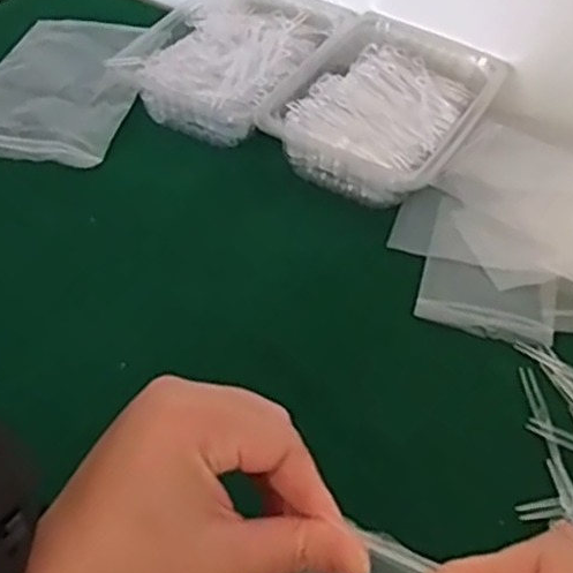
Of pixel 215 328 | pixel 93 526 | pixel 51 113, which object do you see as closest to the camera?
pixel 93 526

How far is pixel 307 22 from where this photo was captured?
0.653 metres

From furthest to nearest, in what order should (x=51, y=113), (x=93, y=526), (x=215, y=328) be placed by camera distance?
1. (x=51, y=113)
2. (x=215, y=328)
3. (x=93, y=526)

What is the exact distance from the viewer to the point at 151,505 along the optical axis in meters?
0.283

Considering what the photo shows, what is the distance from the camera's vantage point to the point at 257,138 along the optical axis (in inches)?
24.38

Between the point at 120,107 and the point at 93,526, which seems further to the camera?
the point at 120,107

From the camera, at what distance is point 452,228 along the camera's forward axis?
1.846 feet

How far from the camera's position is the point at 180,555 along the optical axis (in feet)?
0.935

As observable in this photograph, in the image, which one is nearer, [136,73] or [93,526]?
[93,526]

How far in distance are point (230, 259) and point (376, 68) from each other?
19.8 cm

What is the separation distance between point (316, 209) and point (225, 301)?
101 millimetres

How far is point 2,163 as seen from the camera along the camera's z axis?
0.582 meters

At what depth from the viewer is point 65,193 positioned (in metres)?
0.568

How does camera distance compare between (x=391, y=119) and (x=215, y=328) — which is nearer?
(x=215, y=328)

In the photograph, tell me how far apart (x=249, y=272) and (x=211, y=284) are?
0.082 feet

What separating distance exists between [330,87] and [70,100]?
207 mm

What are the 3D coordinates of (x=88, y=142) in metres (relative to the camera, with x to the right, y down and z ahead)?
(-0.146, -0.106, 0.596)

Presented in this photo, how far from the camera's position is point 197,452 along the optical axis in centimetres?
28.7

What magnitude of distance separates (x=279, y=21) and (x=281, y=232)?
0.675 ft

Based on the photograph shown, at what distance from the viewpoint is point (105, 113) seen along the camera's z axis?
623 millimetres

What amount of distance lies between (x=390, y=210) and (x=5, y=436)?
28.6 centimetres

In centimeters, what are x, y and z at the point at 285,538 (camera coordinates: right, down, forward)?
(-0.1, 8.6, 29.7)

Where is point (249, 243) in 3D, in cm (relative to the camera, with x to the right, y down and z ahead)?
(-2.4, -2.8, 53.8)
